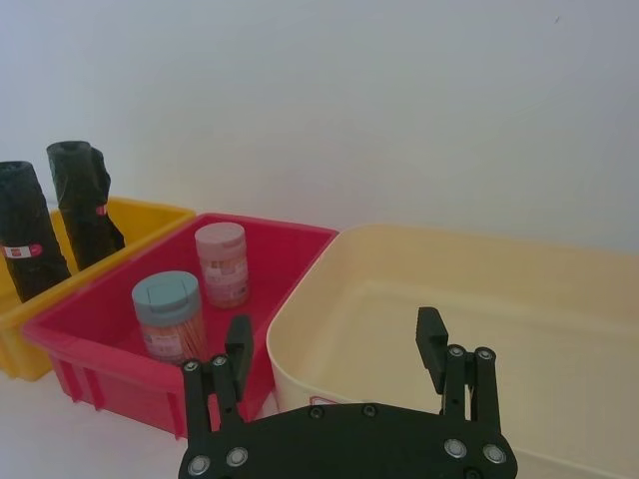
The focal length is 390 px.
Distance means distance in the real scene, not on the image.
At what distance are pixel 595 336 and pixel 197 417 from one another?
395mm

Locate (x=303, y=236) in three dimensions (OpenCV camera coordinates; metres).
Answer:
(-0.020, -0.004, 0.438)

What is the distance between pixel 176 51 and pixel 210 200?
0.206m

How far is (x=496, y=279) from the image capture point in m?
0.411

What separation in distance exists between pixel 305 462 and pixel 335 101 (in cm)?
43.3

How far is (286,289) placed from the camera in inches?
17.65

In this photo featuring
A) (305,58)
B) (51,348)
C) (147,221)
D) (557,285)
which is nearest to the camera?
(51,348)

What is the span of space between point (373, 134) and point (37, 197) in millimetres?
353

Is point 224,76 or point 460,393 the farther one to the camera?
point 224,76

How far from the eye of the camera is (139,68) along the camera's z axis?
1.763 ft

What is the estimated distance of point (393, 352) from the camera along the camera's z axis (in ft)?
1.187

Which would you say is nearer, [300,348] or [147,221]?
[300,348]

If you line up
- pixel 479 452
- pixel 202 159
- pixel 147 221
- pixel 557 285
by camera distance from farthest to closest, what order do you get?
1. pixel 202 159
2. pixel 147 221
3. pixel 557 285
4. pixel 479 452

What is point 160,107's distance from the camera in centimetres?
55.4

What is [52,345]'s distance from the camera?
0.887 ft

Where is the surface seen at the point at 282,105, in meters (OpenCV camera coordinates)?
(-0.049, -0.169, 0.494)

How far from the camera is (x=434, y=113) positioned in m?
0.441

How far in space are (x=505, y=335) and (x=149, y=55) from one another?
0.554 meters

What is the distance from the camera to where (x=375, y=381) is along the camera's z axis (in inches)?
13.11

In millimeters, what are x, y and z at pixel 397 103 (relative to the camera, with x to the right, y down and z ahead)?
(88, -156, 449)

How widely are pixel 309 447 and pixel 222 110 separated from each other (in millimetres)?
496

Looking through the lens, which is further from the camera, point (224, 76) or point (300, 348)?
point (224, 76)

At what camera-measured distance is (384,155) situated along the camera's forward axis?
1.576ft
